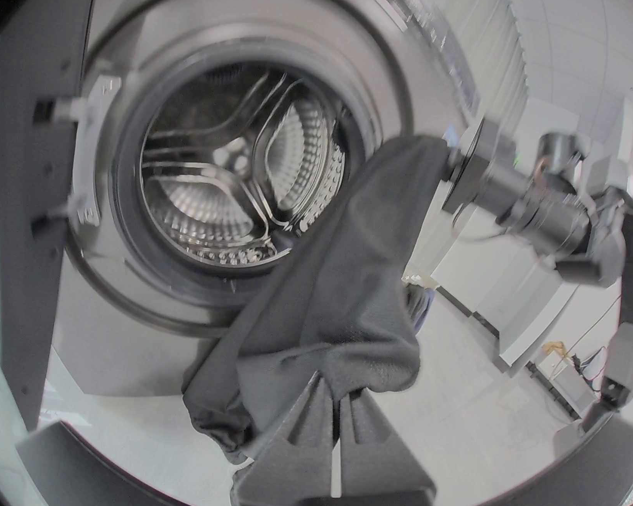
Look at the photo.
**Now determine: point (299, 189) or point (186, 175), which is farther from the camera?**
Point (299, 189)

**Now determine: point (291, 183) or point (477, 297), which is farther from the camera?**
Point (477, 297)

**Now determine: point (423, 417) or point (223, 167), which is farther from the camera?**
Point (423, 417)

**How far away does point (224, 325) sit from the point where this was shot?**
291 mm

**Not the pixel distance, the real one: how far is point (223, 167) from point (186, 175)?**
83 mm

